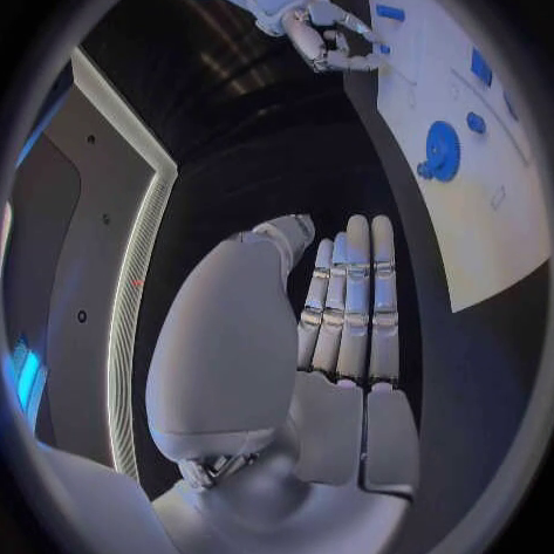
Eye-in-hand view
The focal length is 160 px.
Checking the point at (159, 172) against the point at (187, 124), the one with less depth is the point at (187, 124).
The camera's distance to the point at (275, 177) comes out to 84.1 centimeters.
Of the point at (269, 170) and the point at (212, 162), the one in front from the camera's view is the point at (269, 170).
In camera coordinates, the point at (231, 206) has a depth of 92.3 centimeters.
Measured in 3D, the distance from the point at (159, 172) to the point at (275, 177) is 148.4 centimeters.
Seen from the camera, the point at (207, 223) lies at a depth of 97.7 centimeters.
